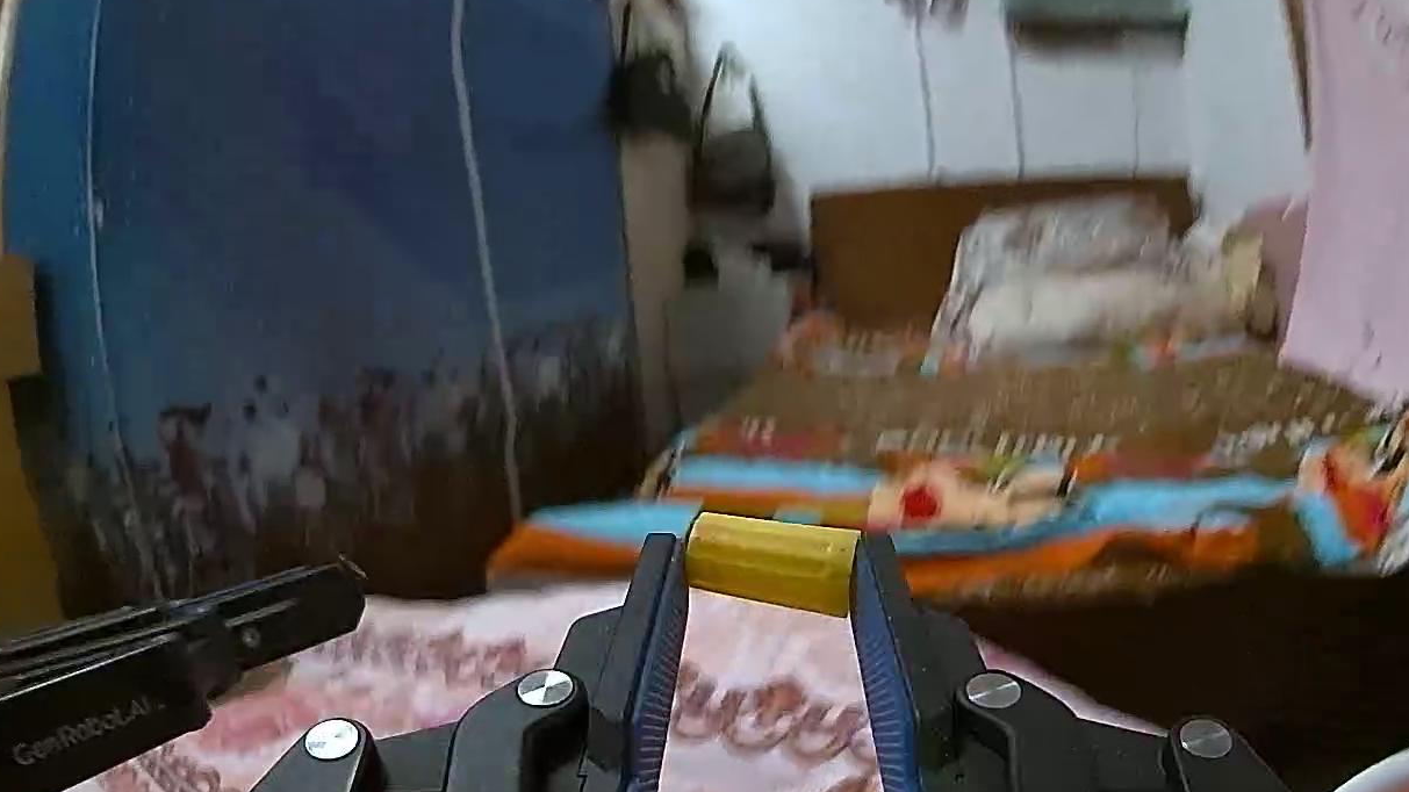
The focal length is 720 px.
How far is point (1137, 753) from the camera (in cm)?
6.6
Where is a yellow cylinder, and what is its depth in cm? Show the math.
Pixel: (771, 576)
Opposite edges: (764, 603), (775, 522)
Apparent size = sqrt((775 - 764)^2 + (603 - 522)^2) = 82 px
Real size ≈ 1.4 cm
Distance = focal length * real size / apparent size = 720 * 1.4 / 82 = 12.3 cm
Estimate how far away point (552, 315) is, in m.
1.548
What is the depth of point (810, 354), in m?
2.046
